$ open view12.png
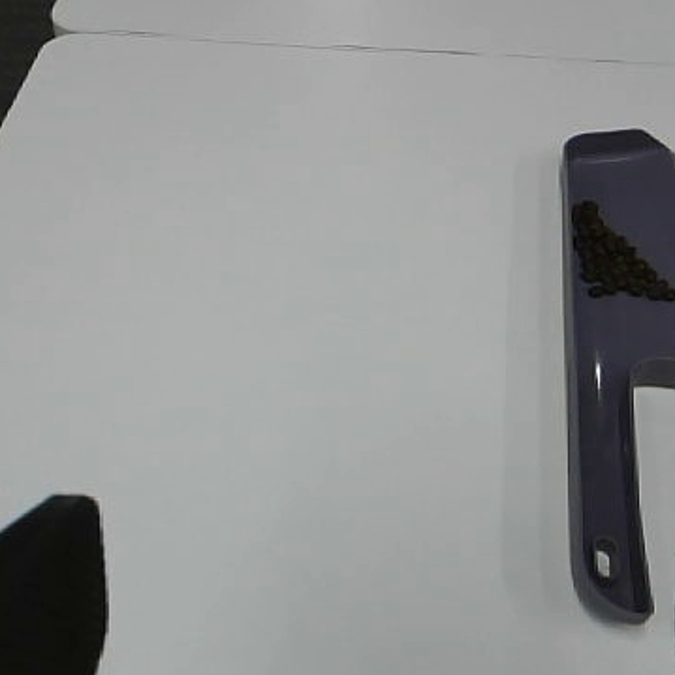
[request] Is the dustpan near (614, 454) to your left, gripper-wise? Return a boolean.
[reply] False
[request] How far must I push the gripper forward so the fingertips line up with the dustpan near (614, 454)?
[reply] 27.5 cm in the pointing direction.
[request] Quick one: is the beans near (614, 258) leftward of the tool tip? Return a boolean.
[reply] False
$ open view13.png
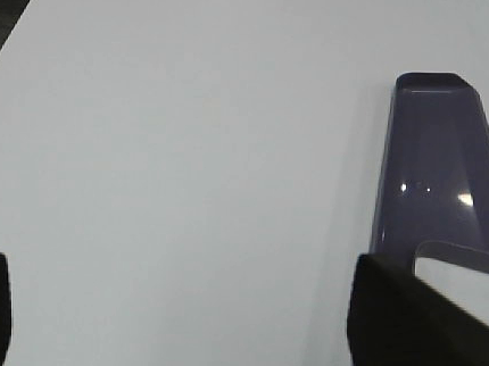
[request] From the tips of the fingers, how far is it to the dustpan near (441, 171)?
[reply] I estimate 39.3 cm.
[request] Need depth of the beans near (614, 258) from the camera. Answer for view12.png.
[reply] Close to 51.5 cm.
